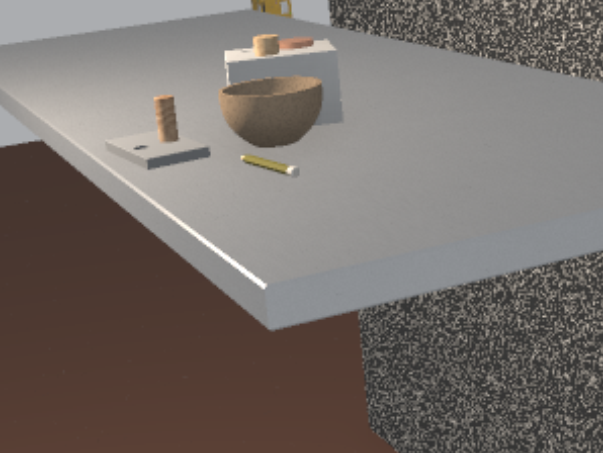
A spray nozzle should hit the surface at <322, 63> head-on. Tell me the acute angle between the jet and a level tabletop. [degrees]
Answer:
1
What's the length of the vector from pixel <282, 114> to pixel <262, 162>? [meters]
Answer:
0.066
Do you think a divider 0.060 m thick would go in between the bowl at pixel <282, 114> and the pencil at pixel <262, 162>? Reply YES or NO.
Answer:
NO
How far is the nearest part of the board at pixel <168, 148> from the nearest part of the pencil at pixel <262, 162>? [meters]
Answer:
0.042
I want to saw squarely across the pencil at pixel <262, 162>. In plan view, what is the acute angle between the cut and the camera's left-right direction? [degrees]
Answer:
31
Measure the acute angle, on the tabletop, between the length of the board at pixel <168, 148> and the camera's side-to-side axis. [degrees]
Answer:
62
